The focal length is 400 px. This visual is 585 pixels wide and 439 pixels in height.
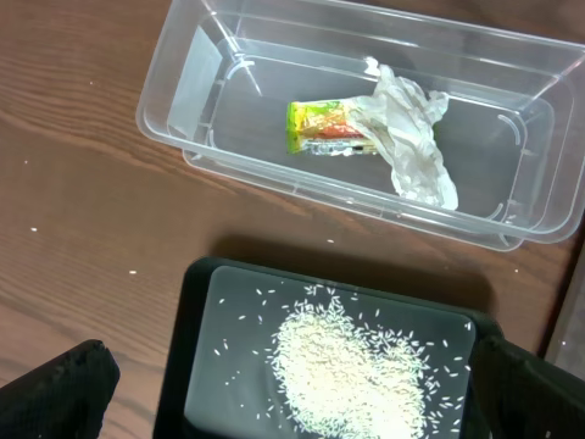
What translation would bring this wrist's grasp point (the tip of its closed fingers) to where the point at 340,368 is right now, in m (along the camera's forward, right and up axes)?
(0.263, 0.045, -0.101)

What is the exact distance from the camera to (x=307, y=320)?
0.37 meters

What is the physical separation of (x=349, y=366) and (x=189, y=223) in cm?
20.8

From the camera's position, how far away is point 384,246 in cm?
36.8

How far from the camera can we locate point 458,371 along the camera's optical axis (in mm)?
342

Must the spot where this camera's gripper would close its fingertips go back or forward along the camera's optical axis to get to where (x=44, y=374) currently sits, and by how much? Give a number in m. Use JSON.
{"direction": "back", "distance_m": 0.023}

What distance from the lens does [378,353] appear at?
13.93 inches

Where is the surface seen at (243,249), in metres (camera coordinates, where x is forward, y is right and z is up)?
(0.391, -0.049, -0.030)

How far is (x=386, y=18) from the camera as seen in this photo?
0.29 meters

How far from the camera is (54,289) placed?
16.71 inches

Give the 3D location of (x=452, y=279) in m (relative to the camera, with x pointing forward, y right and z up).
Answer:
(0.354, 0.143, -0.054)

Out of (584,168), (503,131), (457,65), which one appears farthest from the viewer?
(503,131)

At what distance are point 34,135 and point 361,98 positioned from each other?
1.233 ft

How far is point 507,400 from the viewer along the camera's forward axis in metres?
0.08

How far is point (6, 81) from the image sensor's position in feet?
1.53

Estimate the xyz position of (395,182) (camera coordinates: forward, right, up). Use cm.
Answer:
(33.3, 8.6, 3.1)

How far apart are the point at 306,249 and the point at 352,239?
4.5 cm

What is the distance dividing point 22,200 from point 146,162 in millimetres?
159

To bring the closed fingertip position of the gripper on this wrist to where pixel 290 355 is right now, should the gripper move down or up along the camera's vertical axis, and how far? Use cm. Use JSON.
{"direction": "down", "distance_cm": 9.3}

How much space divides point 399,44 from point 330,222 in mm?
165

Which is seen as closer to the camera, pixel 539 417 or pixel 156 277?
pixel 539 417

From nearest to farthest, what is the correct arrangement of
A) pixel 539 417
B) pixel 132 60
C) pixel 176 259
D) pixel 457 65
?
pixel 539 417, pixel 457 65, pixel 176 259, pixel 132 60

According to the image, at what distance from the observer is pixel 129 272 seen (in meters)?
0.41

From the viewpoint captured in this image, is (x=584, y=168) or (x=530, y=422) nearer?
(x=530, y=422)

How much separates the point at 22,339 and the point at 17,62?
0.32 m

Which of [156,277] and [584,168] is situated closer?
[584,168]

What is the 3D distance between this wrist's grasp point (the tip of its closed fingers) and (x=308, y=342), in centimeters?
28.3
